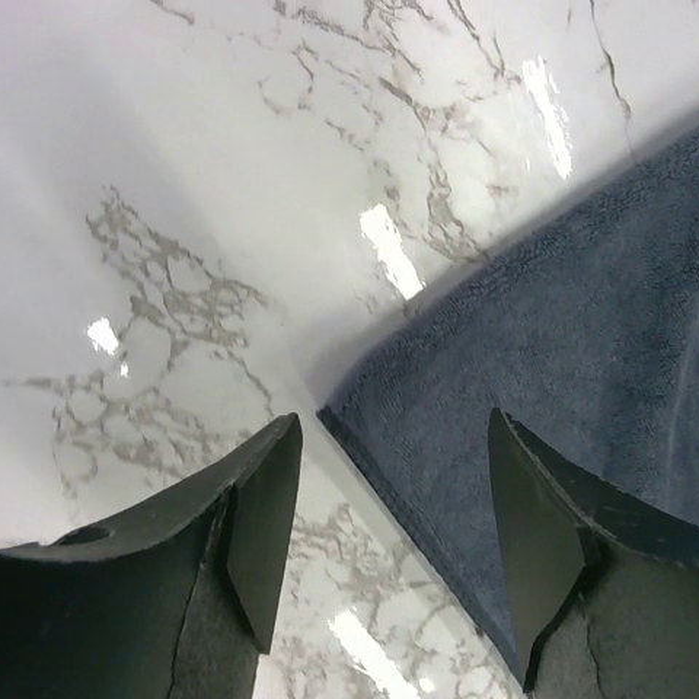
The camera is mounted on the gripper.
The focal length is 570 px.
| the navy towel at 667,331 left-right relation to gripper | right |
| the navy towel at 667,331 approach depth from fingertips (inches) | 2.4 |
